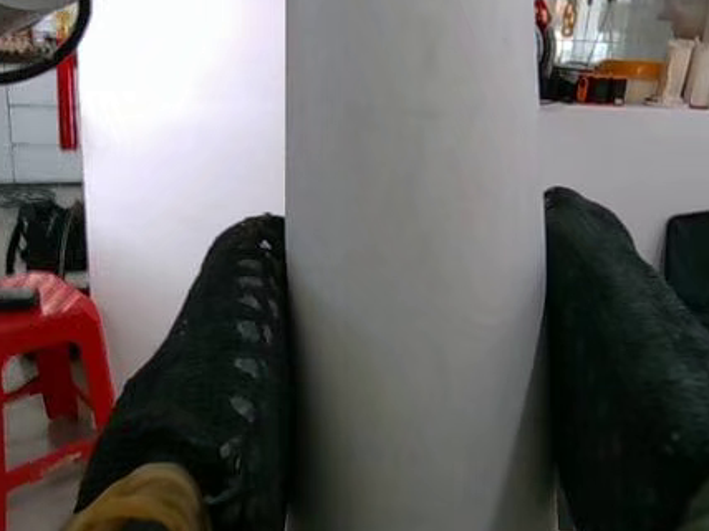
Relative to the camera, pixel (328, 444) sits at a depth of 0.08 m.
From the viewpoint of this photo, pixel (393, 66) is 0.07 m away.
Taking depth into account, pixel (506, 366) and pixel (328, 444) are 0.02 m apart.
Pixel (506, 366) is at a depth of 0.07 m.
